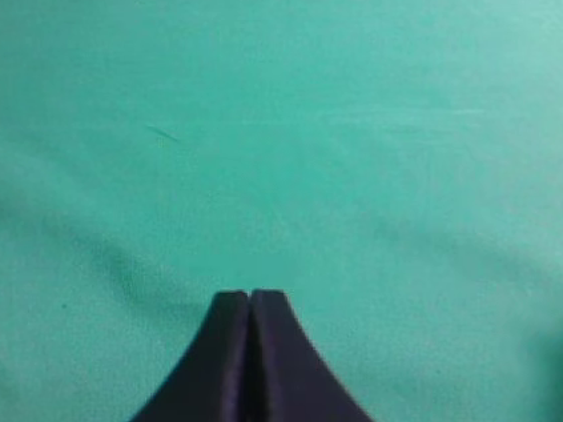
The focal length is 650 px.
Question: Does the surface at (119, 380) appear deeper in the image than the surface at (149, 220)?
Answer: No.

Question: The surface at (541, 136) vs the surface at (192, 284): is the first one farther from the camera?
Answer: Yes.

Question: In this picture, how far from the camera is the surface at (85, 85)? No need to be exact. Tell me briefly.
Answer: Depth: 41 centimetres.

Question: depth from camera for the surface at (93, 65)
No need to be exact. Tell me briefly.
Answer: Estimated at 42 centimetres.

